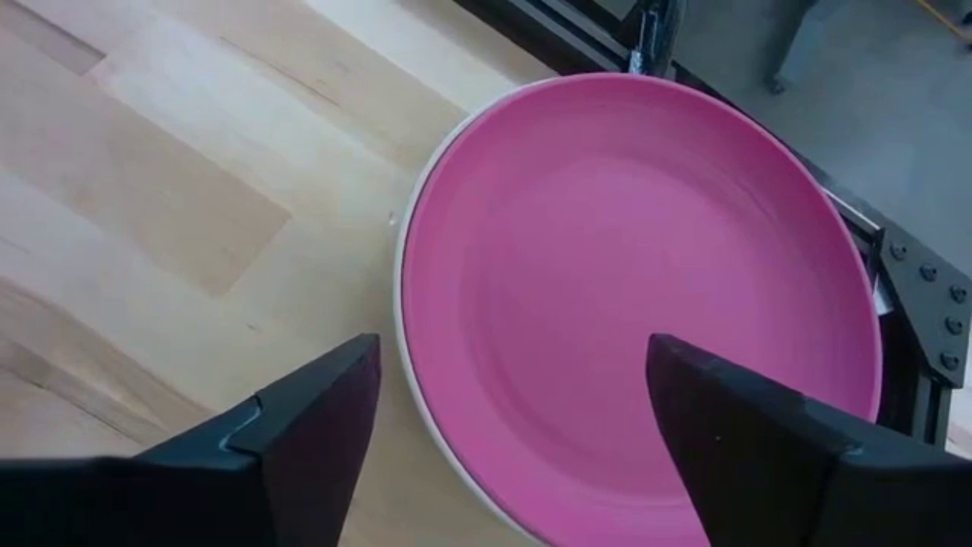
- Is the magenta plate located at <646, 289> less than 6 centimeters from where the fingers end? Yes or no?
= No.
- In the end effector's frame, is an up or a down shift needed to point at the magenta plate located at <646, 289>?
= Down.
